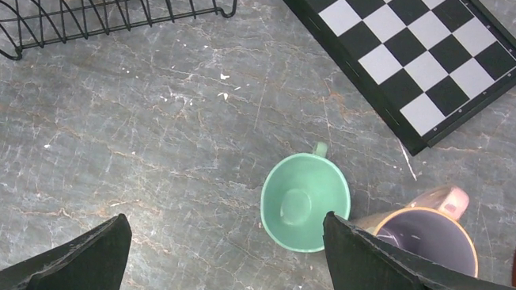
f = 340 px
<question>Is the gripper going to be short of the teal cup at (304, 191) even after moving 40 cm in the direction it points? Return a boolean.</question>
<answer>False</answer>
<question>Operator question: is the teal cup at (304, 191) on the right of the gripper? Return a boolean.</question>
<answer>True</answer>
